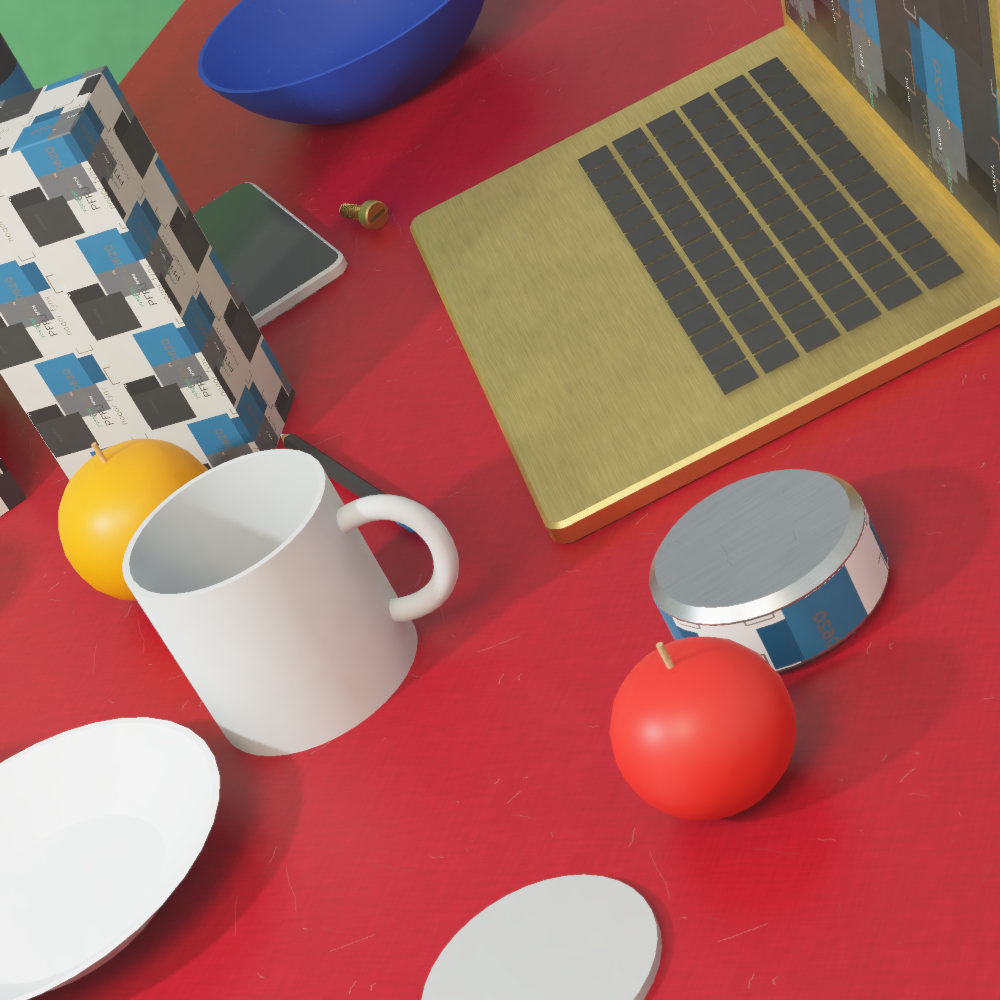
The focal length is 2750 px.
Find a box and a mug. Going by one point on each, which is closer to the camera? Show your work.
Box: pixel (119, 291), depth ≈ 123.0 cm
Mug: pixel (288, 612), depth ≈ 105.7 cm
Depths: 105.7 < 123.0
Closer to the camera: mug
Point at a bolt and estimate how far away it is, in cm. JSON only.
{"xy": [367, 213], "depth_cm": 142.0}
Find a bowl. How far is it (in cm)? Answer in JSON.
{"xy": [326, 43], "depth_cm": 162.2}
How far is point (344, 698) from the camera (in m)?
1.082
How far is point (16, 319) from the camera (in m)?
1.249
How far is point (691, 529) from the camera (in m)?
1.034
